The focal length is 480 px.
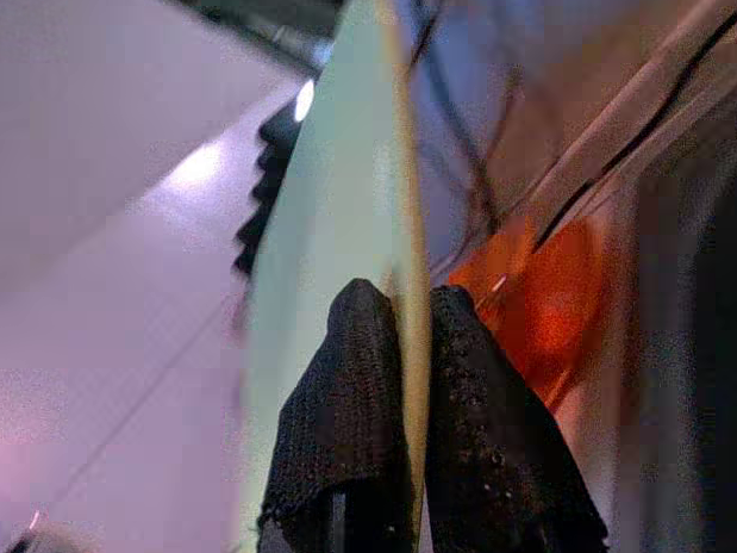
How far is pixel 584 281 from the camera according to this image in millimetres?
304

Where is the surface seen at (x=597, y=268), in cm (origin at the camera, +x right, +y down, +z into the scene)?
(15.0, -0.5, 31.2)

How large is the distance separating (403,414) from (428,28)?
0.379 m

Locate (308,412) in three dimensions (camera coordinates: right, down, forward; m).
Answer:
(-0.008, 0.019, 0.065)

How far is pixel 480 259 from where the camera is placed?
0.405m

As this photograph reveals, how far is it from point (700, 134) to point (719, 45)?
0.235 feet

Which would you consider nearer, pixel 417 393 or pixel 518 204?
pixel 417 393

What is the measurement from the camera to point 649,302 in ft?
0.842

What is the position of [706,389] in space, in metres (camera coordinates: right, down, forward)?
(0.147, 0.049, 0.206)

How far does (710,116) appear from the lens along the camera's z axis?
0.297m

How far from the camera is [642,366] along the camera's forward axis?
232 millimetres

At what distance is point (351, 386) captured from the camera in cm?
6.5

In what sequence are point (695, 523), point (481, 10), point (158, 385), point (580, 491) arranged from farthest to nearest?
point (158, 385), point (481, 10), point (695, 523), point (580, 491)

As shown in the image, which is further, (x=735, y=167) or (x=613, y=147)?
(x=613, y=147)

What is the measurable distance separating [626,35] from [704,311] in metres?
0.226

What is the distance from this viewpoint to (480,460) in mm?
60

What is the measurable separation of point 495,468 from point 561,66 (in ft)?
1.290

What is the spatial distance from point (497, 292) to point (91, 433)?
2.333 ft

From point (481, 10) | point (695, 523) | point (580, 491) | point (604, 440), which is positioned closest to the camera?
point (580, 491)

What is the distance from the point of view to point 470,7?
358 millimetres

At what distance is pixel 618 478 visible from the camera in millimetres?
204

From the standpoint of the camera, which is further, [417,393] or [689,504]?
[689,504]

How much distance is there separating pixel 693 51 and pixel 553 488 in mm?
386
